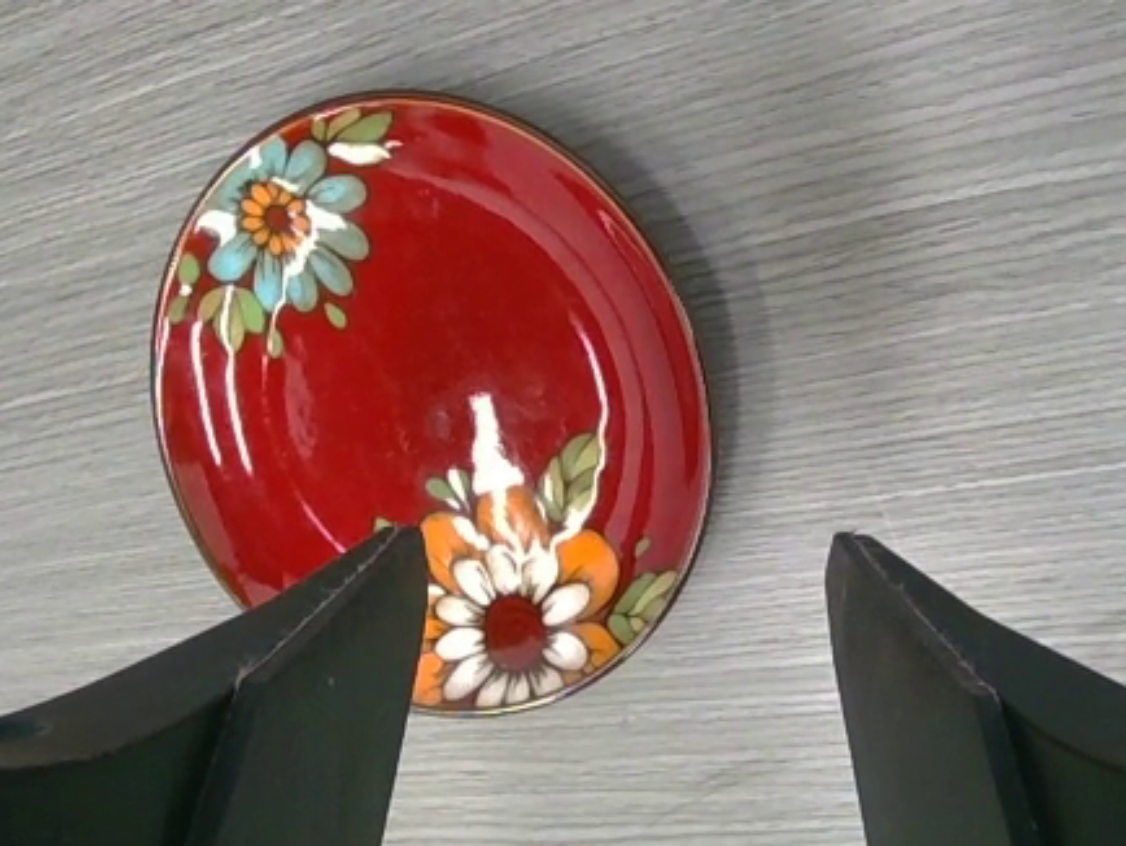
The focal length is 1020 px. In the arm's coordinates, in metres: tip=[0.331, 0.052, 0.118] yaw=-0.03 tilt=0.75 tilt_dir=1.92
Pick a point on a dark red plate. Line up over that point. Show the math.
Dark red plate: at (419, 325)
Where the gripper would land: (767, 427)
Error right in the image ≈ -0.083 m
Error up in the image ≈ 0.024 m
Image right, in the arm's axes = (cos(yaw), sin(yaw)) = (cos(-0.03), sin(-0.03)) = (1.000, -0.030)
Image up, in the arm's axes = (-sin(yaw), cos(yaw)) = (0.030, 1.000)
Move = error right × image right + error up × image up = -0.083 × (1.000, -0.030) + 0.024 × (0.030, 1.000) = (-0.082, 0.026) m
New position = tip + move = (0.331, 0.052) + (-0.082, 0.026) = (0.249, 0.078) m
Distance to move = √((-0.082)² + 0.026²) = 0.086 m
Already lined up (within 0.02 m)? 0.086 ≥ 0.02, so no
